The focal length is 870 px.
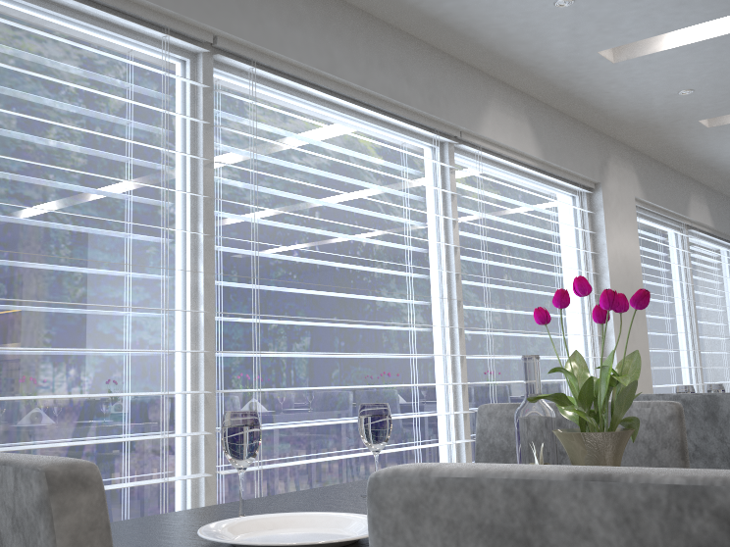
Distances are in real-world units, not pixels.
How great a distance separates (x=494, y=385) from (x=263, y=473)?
6.11ft

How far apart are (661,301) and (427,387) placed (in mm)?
3578

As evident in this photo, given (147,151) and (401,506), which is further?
(147,151)

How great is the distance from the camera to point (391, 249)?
4.21 metres

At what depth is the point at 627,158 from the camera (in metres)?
6.47

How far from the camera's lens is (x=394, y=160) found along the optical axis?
431cm

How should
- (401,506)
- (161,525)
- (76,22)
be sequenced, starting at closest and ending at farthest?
(401,506)
(161,525)
(76,22)

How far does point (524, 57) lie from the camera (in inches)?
182

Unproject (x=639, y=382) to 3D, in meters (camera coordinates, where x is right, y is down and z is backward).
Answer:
(1.89, 0.75, -6.12)

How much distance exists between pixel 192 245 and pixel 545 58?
8.01 ft

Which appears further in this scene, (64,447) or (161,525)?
(64,447)

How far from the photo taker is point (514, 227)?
207 inches

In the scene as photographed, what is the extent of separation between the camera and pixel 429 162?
4.57 meters

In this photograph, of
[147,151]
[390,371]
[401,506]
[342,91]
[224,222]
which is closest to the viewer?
[401,506]

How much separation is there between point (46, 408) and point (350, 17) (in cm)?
218

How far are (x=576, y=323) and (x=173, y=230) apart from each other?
345 cm

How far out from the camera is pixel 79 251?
9.14 feet

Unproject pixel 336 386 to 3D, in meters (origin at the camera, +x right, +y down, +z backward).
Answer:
(-0.12, 0.47, -3.63)

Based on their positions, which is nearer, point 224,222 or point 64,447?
point 64,447

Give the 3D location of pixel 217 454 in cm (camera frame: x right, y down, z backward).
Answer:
(-54, 66, -318)

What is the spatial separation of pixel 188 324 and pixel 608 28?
2599mm

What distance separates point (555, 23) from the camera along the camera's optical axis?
13.8 ft

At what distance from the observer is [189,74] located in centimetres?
321
